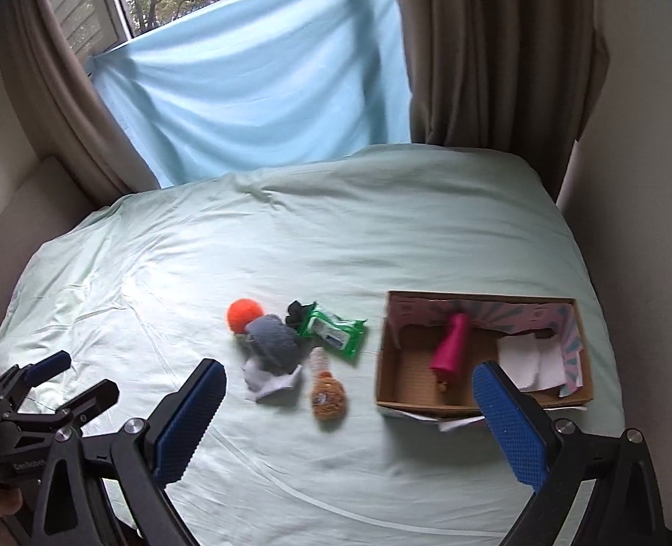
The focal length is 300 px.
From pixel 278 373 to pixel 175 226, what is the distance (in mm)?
632

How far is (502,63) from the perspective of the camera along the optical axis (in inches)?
21.93

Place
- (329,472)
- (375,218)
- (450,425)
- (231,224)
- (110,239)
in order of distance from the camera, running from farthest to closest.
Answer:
(110,239)
(231,224)
(375,218)
(329,472)
(450,425)

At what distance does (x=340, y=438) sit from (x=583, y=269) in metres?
0.596

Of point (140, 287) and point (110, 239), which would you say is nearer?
point (140, 287)

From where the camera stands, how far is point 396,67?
784 millimetres

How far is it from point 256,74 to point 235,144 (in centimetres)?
32.5

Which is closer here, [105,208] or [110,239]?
[110,239]

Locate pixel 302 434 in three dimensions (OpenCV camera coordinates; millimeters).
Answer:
(-57, 264, 426)

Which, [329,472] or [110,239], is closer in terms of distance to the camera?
[329,472]

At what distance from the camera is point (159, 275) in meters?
0.717

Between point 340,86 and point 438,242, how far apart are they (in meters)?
0.670

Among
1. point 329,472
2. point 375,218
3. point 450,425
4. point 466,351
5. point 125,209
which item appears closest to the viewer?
point 450,425

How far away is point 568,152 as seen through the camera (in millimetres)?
635

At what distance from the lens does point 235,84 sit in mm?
864

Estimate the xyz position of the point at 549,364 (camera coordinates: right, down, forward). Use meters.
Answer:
(0.351, 0.149, 0.371)

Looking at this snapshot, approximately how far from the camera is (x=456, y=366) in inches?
14.83

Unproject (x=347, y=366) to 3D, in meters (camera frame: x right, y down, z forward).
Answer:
(0.020, 0.160, 0.485)

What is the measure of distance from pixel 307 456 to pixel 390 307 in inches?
10.80

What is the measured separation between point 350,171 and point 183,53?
815mm

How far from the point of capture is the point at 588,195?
0.600 metres

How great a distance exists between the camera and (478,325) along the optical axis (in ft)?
1.464

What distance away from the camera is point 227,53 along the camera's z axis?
764 mm
